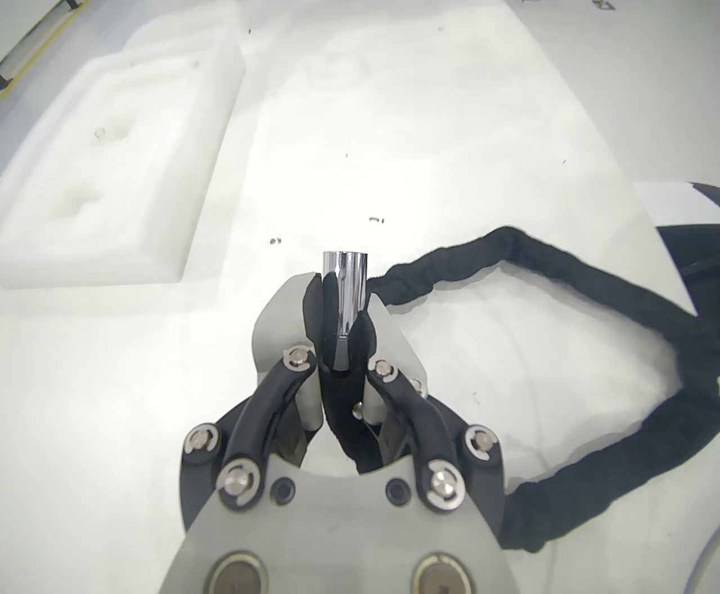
Q1. checking depth order, the sleeve located at (x=563, y=261) or the point at (x=442, y=465) nearer the camera?
A1. the point at (x=442, y=465)

Q2. Which is further off, the point at (x=158, y=499) or the point at (x=86, y=230)?
A2. the point at (x=86, y=230)

Q3. Work out how far the sleeve located at (x=563, y=261) is from the point at (x=71, y=332). (Unit: centimeters)
A3. 35.0cm

Q4. What's the depth of the point at (x=234, y=251) in this frame? (Unit: centimeters)
A4. 21.0cm

Q5. The point at (x=180, y=80) and the point at (x=71, y=332): which of them is farther from the lens?
A5. the point at (x=180, y=80)

Q6. So how far away from us is the point at (x=512, y=80) in this picture? (Unit: centimeters)
A6. 25.7cm

